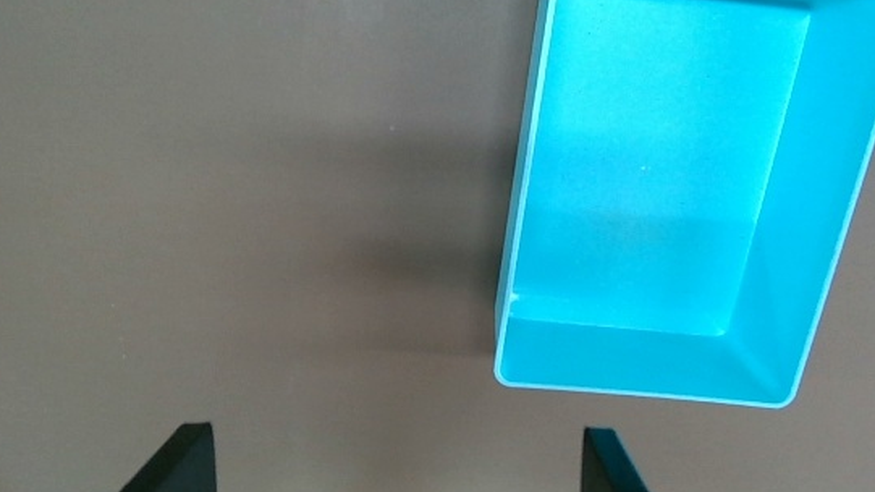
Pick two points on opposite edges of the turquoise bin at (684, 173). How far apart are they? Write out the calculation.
Physical size ≈ 24.0 cm
Edges: (518, 156), (854, 205)
Size in pixels = √((854 − 518)² + (205 − 156)²) = 340 px
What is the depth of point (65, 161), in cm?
52.7
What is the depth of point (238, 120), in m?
0.519
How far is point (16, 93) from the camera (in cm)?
51.0
